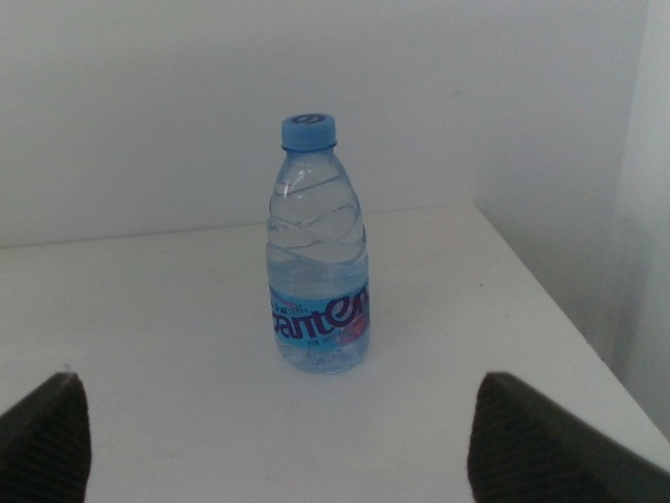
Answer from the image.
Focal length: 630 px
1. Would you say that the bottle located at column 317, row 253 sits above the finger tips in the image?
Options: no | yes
yes
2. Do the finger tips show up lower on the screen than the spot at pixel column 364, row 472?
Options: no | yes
no
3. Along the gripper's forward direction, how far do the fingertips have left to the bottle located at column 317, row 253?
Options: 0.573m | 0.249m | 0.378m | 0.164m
0.249m
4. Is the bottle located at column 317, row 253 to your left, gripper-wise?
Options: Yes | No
No
